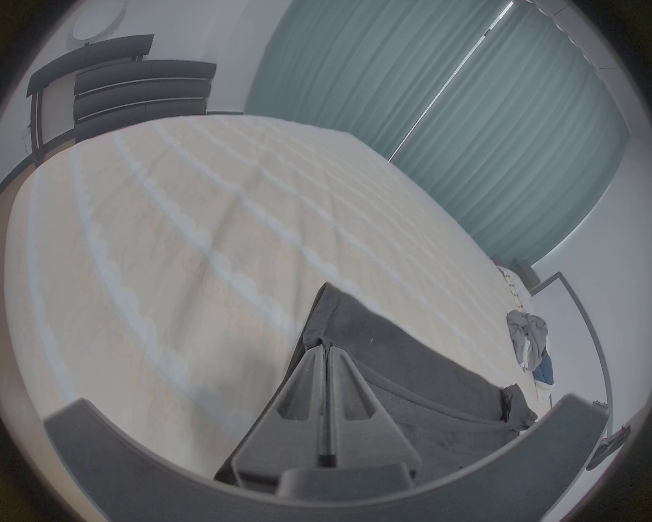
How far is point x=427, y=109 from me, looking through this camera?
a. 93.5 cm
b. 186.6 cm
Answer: a
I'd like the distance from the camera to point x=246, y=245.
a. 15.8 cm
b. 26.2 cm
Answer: a
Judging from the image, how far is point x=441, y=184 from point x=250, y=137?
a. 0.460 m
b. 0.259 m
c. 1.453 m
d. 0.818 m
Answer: c
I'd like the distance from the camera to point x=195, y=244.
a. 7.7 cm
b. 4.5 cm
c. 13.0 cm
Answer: c
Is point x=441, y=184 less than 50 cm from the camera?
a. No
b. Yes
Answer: a
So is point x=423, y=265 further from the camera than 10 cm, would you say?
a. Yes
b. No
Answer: a
